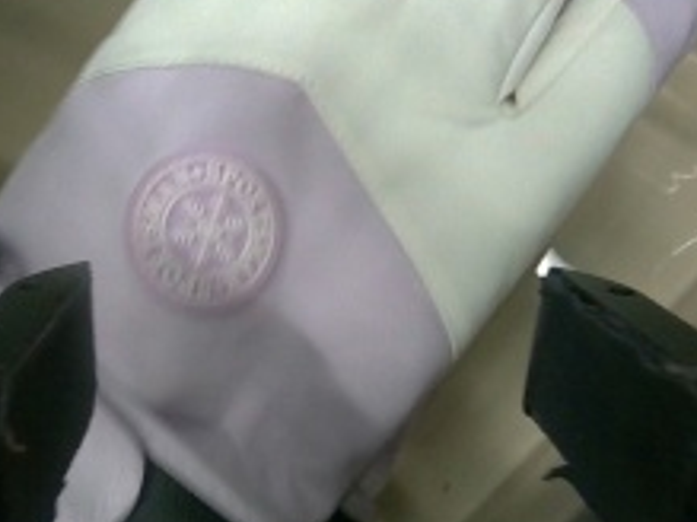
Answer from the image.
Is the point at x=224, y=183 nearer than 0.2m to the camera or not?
yes
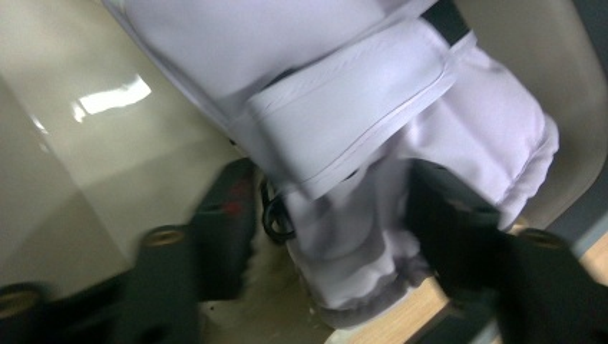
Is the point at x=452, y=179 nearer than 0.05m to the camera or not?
no
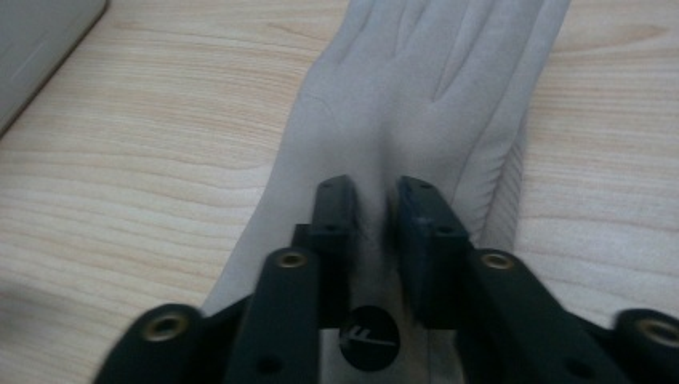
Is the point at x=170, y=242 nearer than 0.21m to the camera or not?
yes
